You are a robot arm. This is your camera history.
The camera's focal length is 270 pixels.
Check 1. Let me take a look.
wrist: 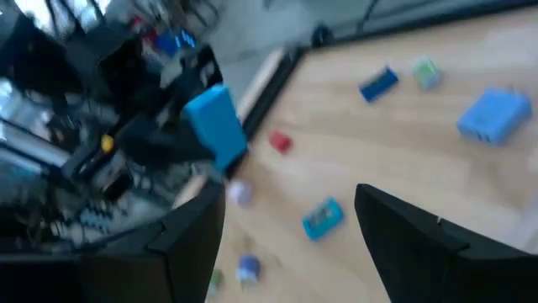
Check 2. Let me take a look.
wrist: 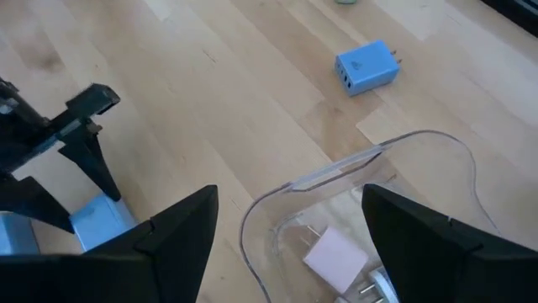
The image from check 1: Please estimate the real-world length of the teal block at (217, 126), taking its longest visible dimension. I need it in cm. 6.4 centimeters
